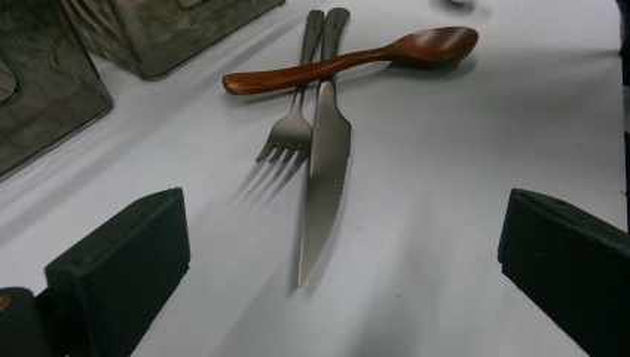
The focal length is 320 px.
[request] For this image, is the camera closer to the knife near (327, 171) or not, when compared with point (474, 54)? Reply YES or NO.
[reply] YES
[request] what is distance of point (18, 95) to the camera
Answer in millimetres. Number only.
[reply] 141
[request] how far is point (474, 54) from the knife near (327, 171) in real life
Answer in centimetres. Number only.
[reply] 17.0
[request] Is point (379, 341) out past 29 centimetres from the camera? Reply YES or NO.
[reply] NO
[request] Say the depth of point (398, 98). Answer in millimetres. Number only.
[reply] 205
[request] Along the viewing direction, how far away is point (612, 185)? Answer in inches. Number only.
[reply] 6.8
